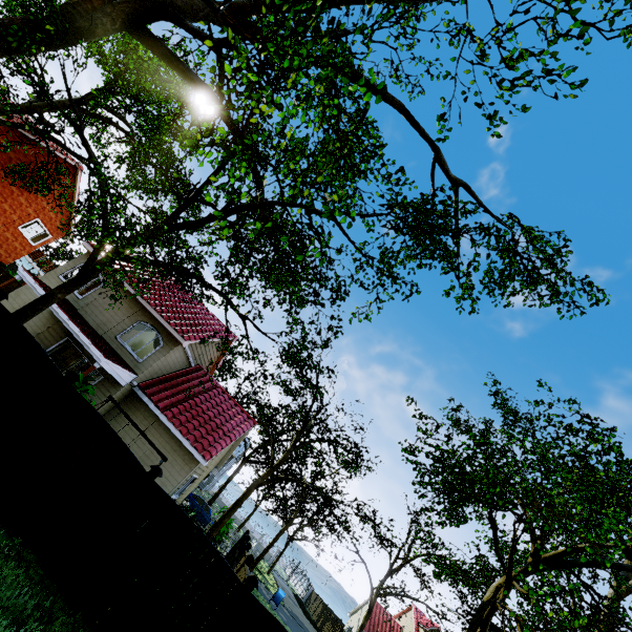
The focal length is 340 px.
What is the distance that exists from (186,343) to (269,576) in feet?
117

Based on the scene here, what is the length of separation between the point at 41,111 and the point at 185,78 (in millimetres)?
11972

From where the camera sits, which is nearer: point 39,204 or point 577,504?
point 577,504

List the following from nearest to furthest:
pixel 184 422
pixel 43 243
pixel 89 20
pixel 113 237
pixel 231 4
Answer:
1. pixel 113 237
2. pixel 89 20
3. pixel 231 4
4. pixel 184 422
5. pixel 43 243

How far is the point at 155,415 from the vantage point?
54.9ft

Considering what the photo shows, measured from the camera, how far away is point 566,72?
273 inches

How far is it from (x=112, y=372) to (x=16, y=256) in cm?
1781

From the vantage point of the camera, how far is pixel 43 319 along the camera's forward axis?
16.9 meters

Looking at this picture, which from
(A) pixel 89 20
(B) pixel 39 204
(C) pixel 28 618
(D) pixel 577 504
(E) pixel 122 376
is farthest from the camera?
(B) pixel 39 204

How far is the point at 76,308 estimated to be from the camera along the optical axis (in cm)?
1744

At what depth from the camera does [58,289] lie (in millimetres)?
10245

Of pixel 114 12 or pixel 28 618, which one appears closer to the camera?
pixel 28 618

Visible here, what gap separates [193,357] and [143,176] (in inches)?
415

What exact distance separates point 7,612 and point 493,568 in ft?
132

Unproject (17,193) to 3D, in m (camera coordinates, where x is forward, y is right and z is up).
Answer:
(21.79, -19.54, 7.97)

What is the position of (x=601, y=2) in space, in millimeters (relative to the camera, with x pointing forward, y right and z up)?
(9611, 8109, 8919)

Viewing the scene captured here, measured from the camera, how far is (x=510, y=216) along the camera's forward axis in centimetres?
1593

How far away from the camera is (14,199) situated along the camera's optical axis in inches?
862

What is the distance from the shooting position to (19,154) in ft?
67.2

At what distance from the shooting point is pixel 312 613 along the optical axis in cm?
4621

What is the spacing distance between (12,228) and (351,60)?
26.3 meters

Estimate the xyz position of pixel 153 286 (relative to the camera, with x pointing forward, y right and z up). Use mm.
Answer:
(20112, -9769, 1779)

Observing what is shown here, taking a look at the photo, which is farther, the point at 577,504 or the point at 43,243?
the point at 43,243
